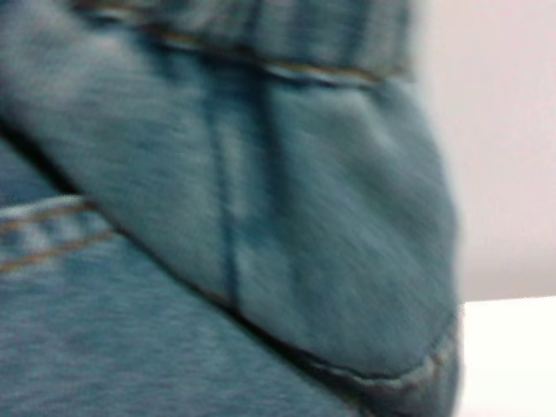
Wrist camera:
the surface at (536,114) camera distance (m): 0.275
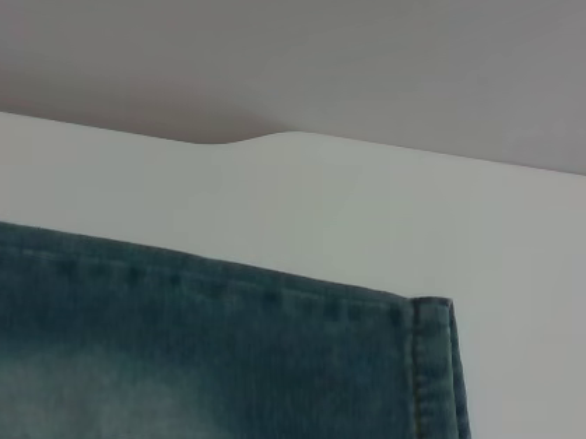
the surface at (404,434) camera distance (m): 0.341
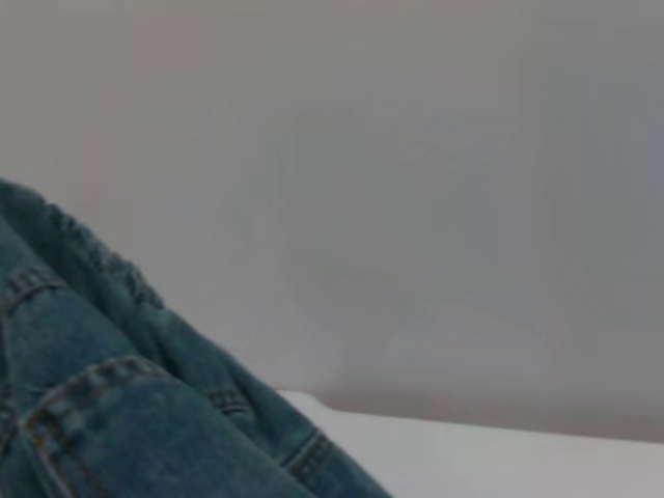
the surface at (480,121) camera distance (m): 0.343
